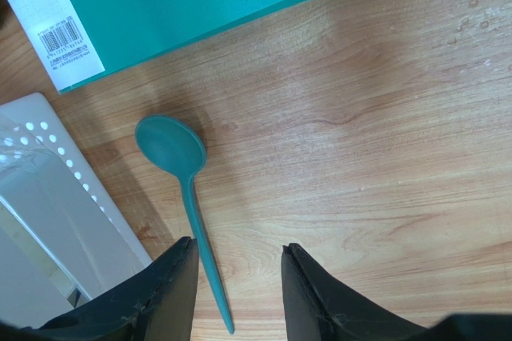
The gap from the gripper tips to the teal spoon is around 101 millimetres.
